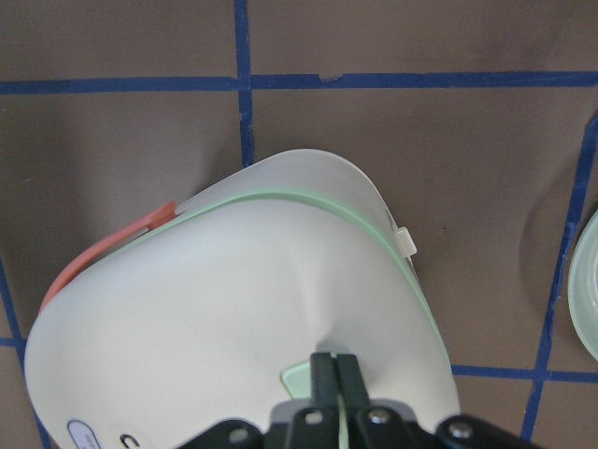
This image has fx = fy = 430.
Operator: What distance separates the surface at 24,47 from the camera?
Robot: 32.3 centimeters
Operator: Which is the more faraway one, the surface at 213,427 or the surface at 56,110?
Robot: The surface at 56,110
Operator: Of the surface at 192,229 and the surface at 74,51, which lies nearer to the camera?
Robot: The surface at 192,229
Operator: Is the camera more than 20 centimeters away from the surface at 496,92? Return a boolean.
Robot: True
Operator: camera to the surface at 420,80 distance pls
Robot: 29.9 centimeters
